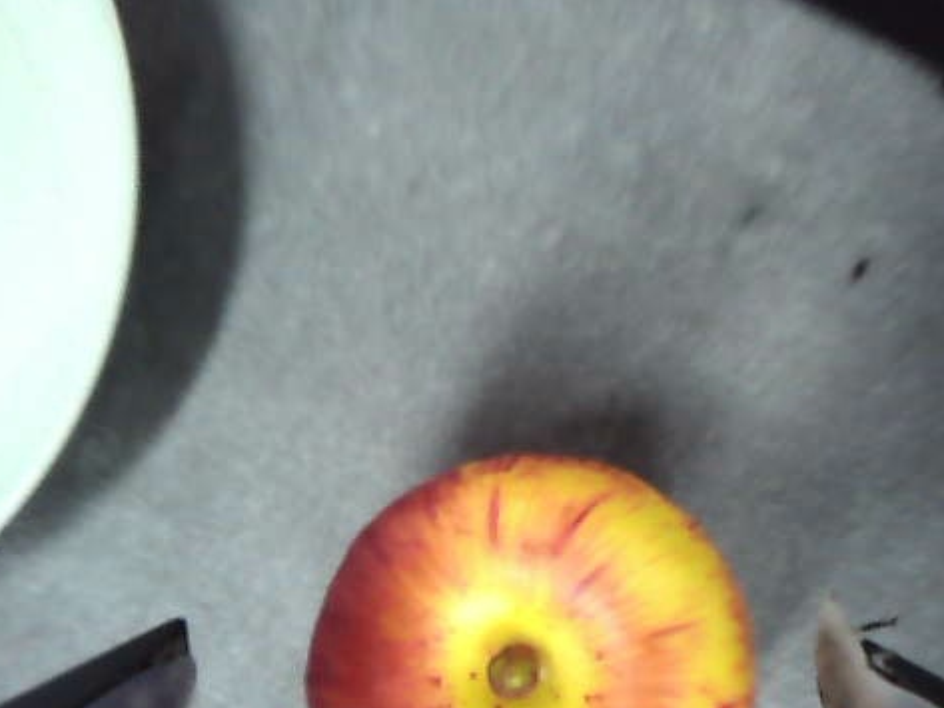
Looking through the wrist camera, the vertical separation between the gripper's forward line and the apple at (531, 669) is 0.2 centimetres down.
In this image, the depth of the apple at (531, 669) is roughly 13.1 centimetres.
